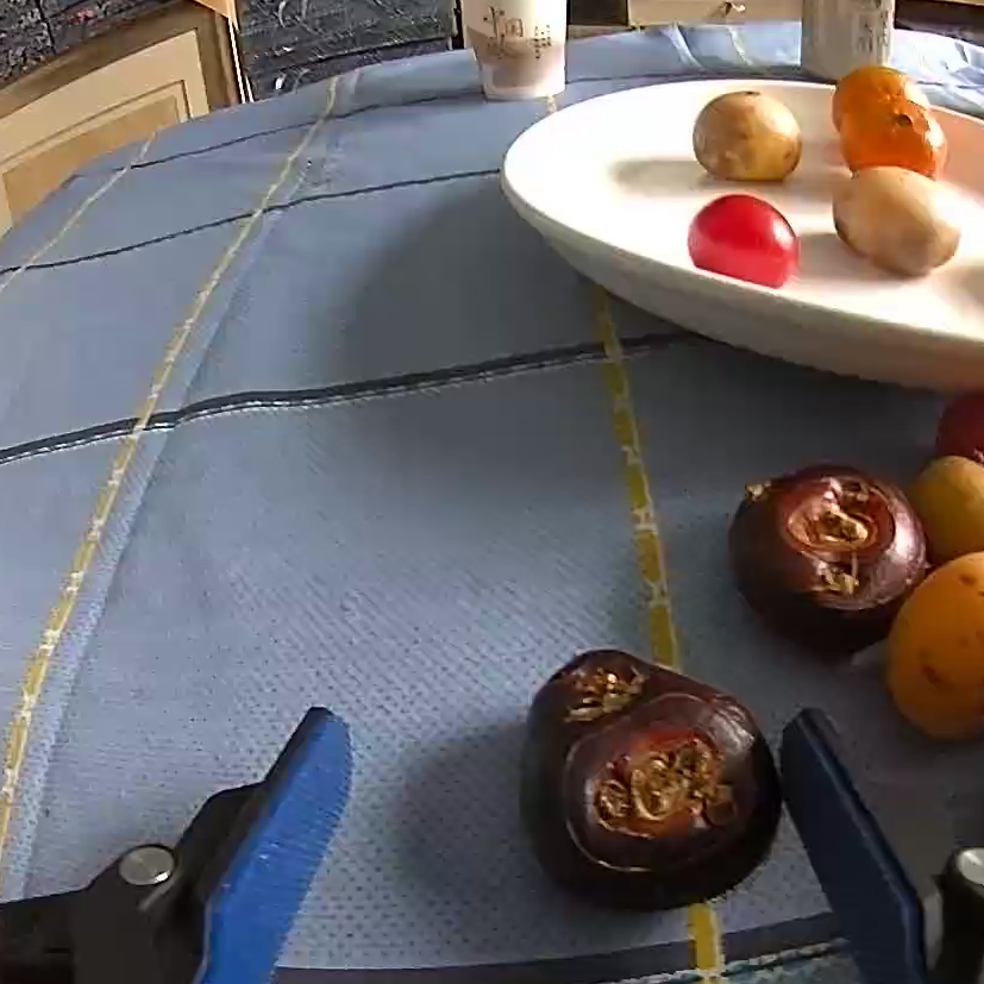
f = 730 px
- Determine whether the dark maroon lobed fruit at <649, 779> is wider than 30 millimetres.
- Yes.
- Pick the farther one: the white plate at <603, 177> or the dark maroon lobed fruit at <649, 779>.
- The white plate.
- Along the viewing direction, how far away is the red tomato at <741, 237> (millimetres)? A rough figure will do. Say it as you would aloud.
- One hundred eighty-five millimetres.
